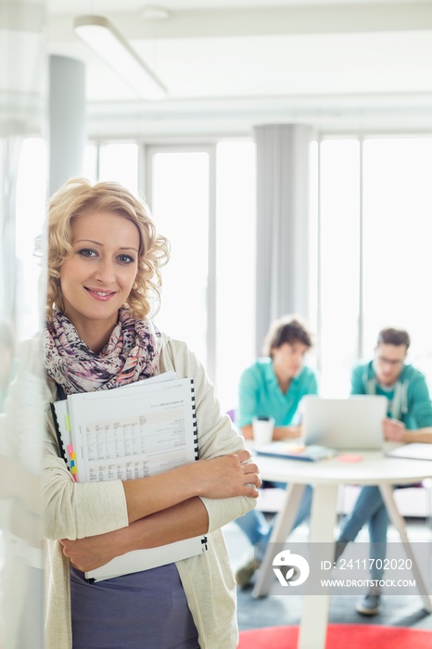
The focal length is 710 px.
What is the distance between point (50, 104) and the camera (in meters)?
4.65

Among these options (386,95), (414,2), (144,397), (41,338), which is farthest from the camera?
(386,95)

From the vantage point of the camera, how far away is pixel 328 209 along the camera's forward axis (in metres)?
6.04

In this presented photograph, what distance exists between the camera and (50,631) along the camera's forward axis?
1.28m

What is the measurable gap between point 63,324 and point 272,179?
4.87 m

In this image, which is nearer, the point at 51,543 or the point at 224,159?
the point at 51,543

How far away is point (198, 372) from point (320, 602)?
6.40 feet

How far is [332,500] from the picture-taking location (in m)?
3.00

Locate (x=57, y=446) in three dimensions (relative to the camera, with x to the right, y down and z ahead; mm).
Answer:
(-291, 225, 1307)

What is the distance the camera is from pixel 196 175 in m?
6.41

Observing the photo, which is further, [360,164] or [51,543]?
[360,164]

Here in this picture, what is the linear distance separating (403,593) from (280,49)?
332cm

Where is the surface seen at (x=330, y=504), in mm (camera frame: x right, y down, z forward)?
(485, 764, 3002)

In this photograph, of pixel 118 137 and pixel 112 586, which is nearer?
pixel 112 586

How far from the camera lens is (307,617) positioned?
2.98 meters

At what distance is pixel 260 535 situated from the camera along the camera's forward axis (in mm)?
3982

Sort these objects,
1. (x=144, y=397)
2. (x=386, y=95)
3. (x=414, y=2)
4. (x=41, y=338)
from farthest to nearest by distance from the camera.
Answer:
(x=386, y=95), (x=414, y=2), (x=144, y=397), (x=41, y=338)

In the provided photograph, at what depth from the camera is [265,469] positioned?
2.86 meters

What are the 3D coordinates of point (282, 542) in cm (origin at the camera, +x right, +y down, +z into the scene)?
(35, 116, 377)

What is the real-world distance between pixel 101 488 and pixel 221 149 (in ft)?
18.0

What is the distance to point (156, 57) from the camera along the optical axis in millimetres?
4734

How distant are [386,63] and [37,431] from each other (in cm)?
444

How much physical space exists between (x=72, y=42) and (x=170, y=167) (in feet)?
6.55
